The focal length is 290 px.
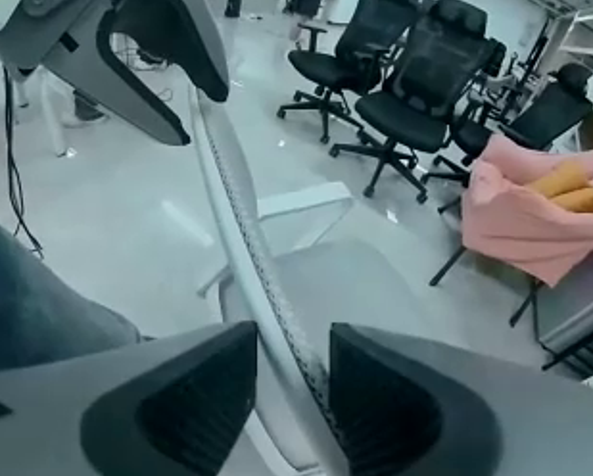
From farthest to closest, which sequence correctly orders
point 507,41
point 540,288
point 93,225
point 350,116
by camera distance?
point 507,41
point 350,116
point 540,288
point 93,225

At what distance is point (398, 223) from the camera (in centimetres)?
149.7

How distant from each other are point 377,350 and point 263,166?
4.910 feet

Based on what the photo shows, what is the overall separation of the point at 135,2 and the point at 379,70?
1.780 meters

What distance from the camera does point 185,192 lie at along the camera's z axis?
126.8cm

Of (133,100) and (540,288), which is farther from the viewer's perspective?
(540,288)

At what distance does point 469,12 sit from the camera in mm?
1149

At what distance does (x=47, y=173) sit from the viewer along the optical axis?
1.113 metres

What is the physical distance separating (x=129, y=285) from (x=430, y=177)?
185.0cm

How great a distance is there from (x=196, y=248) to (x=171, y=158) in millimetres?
570

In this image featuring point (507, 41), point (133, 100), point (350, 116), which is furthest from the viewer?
point (507, 41)

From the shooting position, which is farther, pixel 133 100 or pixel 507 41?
pixel 507 41

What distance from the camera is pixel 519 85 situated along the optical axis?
3.084 m

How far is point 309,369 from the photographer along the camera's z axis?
0.360 feet

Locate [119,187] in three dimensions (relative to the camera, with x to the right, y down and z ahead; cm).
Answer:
(-80.2, -20.7, 119.3)

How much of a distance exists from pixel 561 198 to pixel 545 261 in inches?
11.28

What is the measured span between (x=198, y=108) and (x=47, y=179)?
1.447 meters

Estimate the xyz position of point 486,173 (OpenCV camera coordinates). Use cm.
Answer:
(91.4, -27.9, 123.2)

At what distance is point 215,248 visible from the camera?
1.139 metres

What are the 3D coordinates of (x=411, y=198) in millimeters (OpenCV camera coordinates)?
(686, -220, 1661)

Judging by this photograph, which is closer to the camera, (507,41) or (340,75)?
(340,75)

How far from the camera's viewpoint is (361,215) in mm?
1458

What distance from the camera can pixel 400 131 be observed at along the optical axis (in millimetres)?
1299
